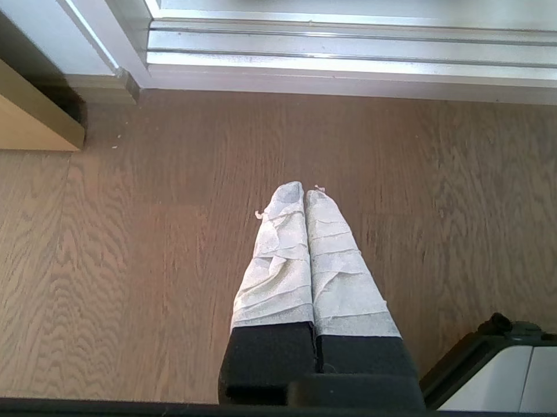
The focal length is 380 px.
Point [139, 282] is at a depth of 65.3 cm.
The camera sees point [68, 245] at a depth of 66.4 cm.
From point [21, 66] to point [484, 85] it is 80.3 cm.
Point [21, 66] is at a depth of 62.0 cm.
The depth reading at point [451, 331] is 64.7 cm.
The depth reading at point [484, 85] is 68.8 cm.
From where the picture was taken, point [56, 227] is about 67.0 cm away.
